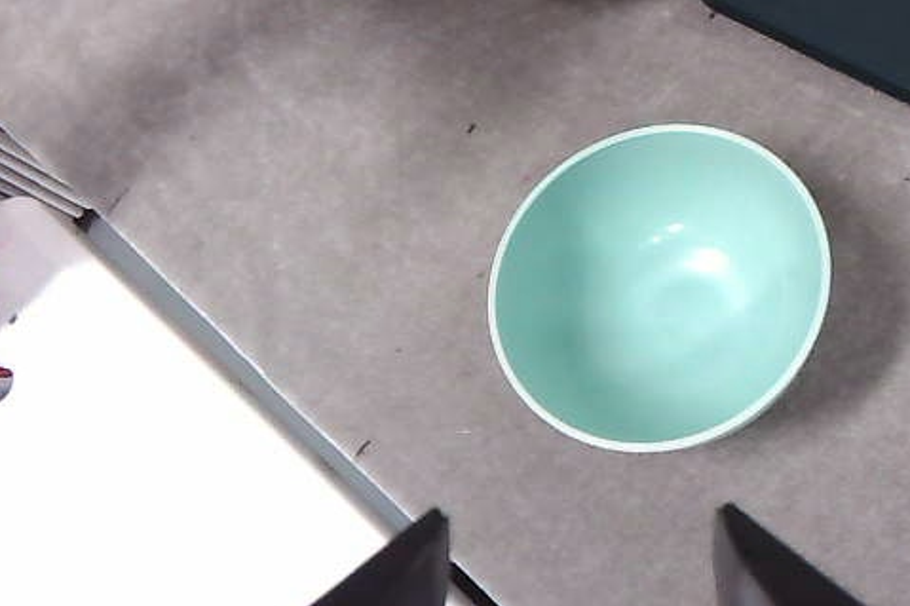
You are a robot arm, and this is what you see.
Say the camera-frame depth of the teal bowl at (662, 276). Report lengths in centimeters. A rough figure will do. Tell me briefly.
It's roughly 35 cm from the lens.
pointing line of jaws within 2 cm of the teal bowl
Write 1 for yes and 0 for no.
0
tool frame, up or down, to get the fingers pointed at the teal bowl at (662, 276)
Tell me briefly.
The gripper should go down.
